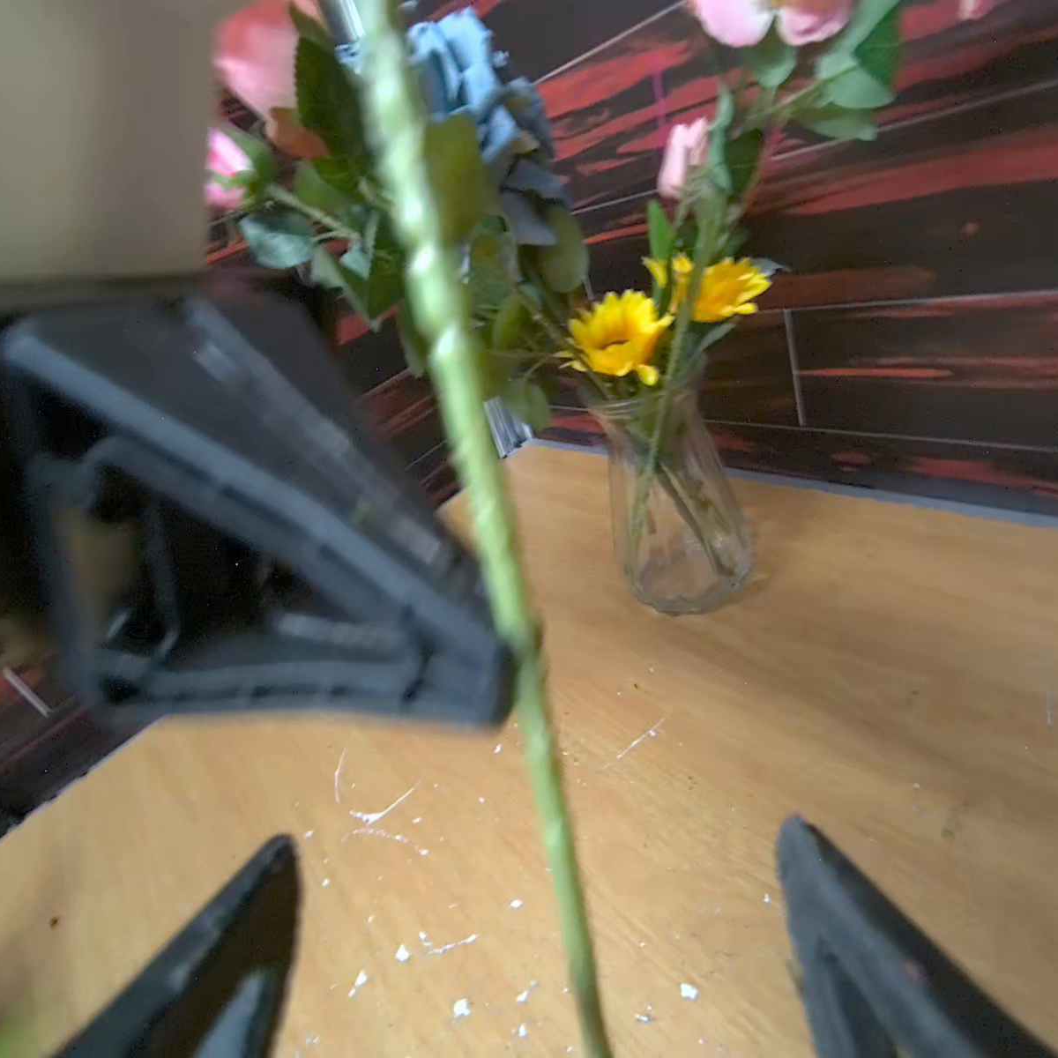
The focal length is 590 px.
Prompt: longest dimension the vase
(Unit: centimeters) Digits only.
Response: 17.4

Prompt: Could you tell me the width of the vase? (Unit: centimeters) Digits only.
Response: 8.9

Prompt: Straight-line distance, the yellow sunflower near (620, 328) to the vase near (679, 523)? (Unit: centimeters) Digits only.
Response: 14.1

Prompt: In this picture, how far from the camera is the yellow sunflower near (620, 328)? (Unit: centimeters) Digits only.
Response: 39.5

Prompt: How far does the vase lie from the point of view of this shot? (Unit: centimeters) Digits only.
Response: 44.4

